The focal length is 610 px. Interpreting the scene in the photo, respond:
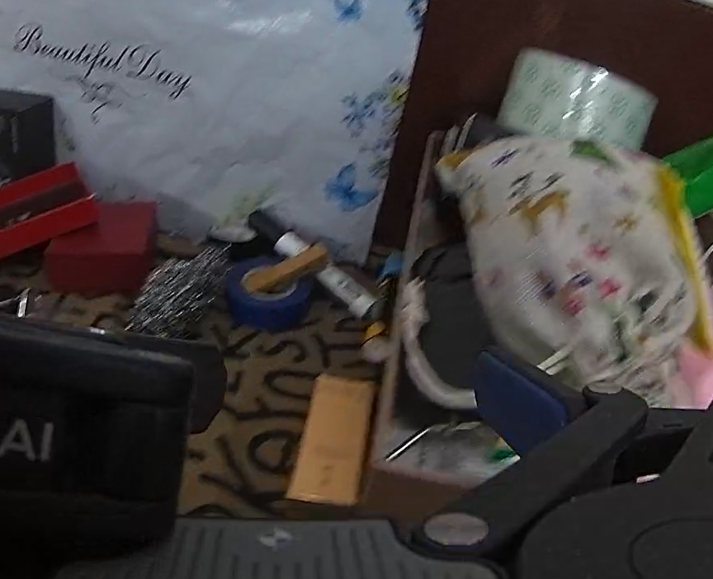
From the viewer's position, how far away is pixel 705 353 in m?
0.22

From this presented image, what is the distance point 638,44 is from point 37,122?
460mm

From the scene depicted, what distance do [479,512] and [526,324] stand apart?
5.21 inches

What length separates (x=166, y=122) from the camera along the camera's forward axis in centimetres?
44.0

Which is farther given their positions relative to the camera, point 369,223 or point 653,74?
point 369,223

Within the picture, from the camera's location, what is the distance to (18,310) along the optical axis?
361mm

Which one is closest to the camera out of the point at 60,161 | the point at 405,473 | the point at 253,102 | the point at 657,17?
the point at 405,473

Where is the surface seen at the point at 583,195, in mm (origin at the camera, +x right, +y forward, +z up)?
(79, 202, 31)

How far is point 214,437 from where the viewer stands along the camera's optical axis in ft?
1.03

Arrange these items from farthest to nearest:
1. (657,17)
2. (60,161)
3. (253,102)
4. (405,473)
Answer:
1. (60,161)
2. (253,102)
3. (657,17)
4. (405,473)

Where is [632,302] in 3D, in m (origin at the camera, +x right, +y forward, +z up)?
(0.090, 0.186, -0.006)

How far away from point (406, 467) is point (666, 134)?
31.9cm

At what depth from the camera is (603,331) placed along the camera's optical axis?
18.0 centimetres

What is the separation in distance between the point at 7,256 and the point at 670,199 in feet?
1.41

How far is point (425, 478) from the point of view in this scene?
0.18 m

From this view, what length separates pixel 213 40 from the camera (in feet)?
1.31

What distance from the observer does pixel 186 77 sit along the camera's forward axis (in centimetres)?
41.7

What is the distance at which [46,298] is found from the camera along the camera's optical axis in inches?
14.94

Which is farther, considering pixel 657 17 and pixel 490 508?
pixel 657 17

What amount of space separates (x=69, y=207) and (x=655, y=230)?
355 mm

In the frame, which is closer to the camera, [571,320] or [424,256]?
[571,320]

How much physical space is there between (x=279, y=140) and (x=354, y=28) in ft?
0.32

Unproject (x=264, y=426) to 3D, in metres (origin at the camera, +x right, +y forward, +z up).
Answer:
(-0.048, 0.326, -0.075)
